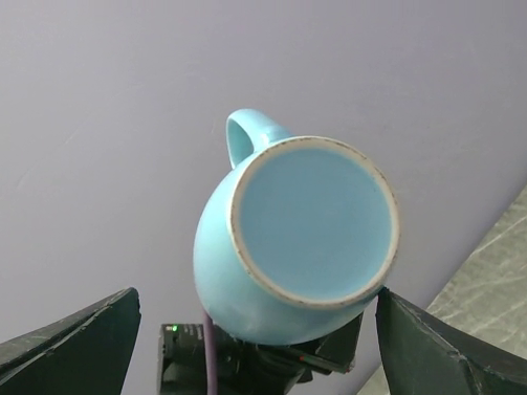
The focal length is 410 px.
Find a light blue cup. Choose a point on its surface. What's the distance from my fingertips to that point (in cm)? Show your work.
Where the fingertips would meet: at (255, 300), depth ≈ 14.9 cm
Light blue cup: at (298, 236), depth ≈ 12.9 cm
Ahead = object depth - fingertip depth = 12.9 - 14.9 = -2.0 cm
Right of the fingertips ≈ 1.4 cm
Down from the fingertips ≈ -2.3 cm
Total distance = √(ahead² + right² + down²) = √((-2.0)² + 1.4² + (-2.3)²) = 3.4 cm
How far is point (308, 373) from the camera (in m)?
0.33
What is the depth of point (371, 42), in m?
0.54
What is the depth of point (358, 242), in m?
0.13
